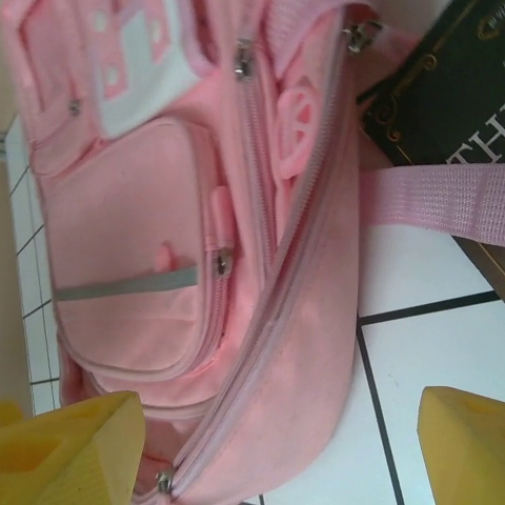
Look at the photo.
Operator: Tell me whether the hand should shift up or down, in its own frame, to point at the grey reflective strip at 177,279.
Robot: It's down.
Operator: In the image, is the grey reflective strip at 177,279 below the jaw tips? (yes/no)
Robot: No.
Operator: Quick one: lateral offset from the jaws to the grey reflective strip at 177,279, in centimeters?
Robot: My estimate is 5.3 cm to the left.
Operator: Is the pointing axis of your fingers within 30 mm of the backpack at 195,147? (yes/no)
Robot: No
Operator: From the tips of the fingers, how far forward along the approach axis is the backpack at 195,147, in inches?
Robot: 5.9 in from the fingertips.
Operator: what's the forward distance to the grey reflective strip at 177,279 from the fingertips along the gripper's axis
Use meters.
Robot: Looks like 0.125 m.
